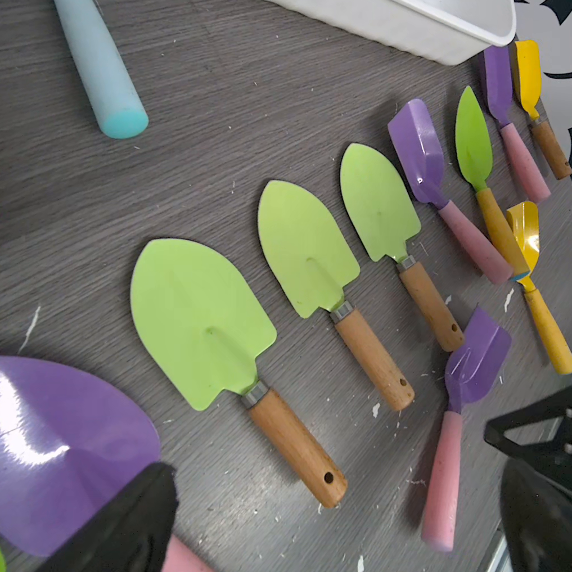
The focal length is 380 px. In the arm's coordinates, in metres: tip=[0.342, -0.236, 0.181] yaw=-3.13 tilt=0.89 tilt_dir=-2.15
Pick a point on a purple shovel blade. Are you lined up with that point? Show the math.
Purple shovel blade: at (57, 438)
Where the gripper would land if lowered vertically: (177, 418)
Offset right in the picture: about -0.058 m
Offset up in the picture: about -0.003 m
Picture right, in the arm's axes = (cos(yaw), sin(yaw)) = (cos(-3.13), sin(-3.13)) = (-1.000, -0.012)
Picture up, in the arm's axes = (-sin(yaw), cos(yaw)) = (0.012, -1.000)
Move = offset right * picture right + offset up * picture up = -0.058 * (-1.000, -0.012) + (-0.003) * (0.012, -1.000) = (0.058, 0.004) m
New position = tip + move = (0.342, -0.236) + (0.058, 0.004) = (0.400, -0.232) m
Length of the move = sqrt(0.058^2 + 0.004^2) = 0.058 m
Lined up (within 0.02 m)? 0.058 >= 0.02, so no
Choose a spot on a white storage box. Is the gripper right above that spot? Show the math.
White storage box: at (402, 9)
Where the gripper would land if lowered vertically: (177, 418)
Offset right in the picture: about 0.138 m
Offset up in the picture: about 0.300 m
Picture right, in the arm's axes = (cos(yaw), sin(yaw)) = (cos(-3.13), sin(-3.13)) = (-1.000, -0.012)
Picture up, in the arm's axes = (-sin(yaw), cos(yaw)) = (0.012, -1.000)
Move = offset right * picture right + offset up * picture up = 0.138 * (-1.000, -0.012) + 0.300 * (0.012, -1.000) = (-0.134, -0.302) m
New position = tip + move = (0.342, -0.236) + (-0.134, -0.302) = (0.208, -0.538) m
Length of the move = sqrt((-0.134)^2 + (-0.302)^2) = 0.330 m
Lined up (within 0.02 m)? 0.330 >= 0.02, so no
